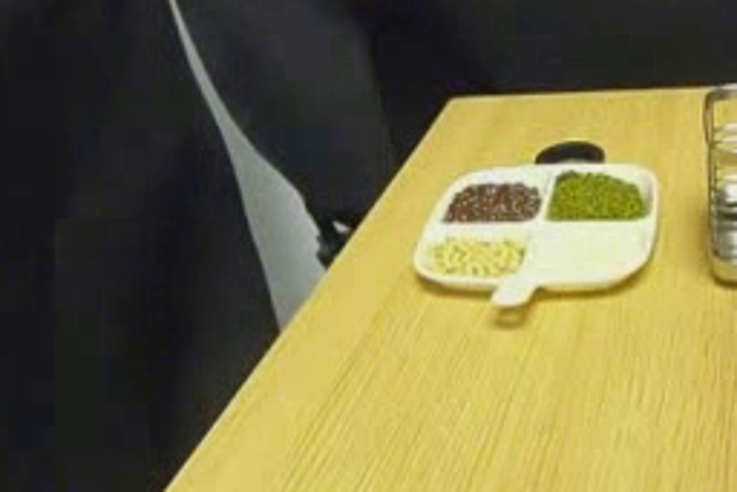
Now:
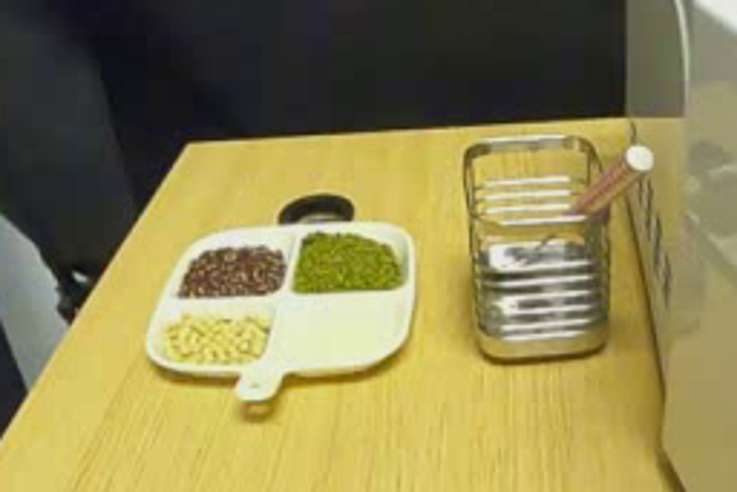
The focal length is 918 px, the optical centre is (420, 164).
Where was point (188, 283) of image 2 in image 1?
[452, 211]
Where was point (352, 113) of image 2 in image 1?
[605, 73]
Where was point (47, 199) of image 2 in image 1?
[311, 151]
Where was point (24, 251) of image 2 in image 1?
[289, 199]
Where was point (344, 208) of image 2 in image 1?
[594, 153]
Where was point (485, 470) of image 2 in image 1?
[706, 375]
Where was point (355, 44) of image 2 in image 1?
[608, 11]
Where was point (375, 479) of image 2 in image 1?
[610, 378]
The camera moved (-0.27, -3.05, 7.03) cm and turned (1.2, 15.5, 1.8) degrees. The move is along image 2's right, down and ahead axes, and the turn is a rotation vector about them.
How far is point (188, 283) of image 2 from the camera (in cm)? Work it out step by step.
Same point in image 1: (452, 211)
Lens distortion: too large to triangulate
Estimated depth ≈ 56.6 cm
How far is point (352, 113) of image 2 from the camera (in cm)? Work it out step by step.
Same point in image 1: (605, 73)
Lens distortion: too large to triangulate
Estimated depth ≈ 88.8 cm
